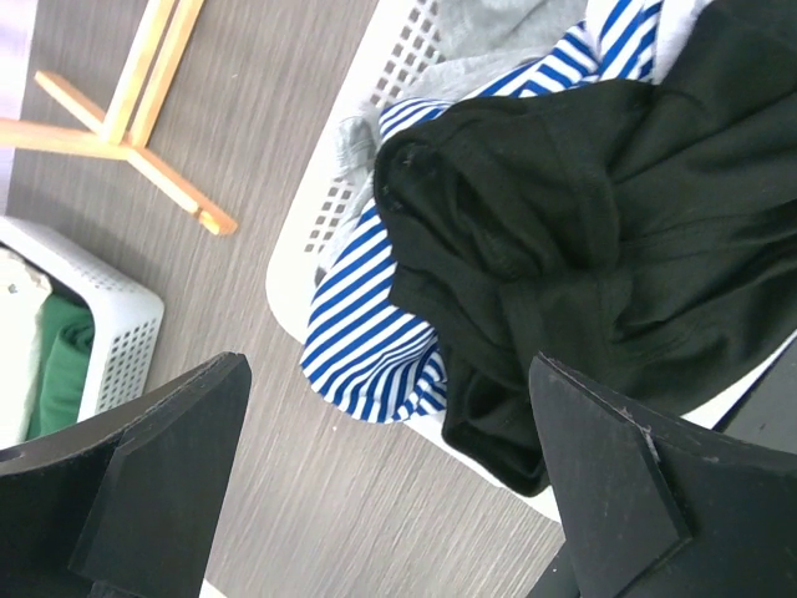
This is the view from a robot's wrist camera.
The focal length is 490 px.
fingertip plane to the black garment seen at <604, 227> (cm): 7.3
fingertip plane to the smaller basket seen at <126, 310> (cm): 19.4
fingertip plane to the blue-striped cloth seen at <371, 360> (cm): 7.5
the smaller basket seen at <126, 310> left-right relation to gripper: left
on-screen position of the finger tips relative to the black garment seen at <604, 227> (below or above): below
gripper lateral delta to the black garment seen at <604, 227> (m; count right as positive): 0.090
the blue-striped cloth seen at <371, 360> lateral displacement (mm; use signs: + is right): -12
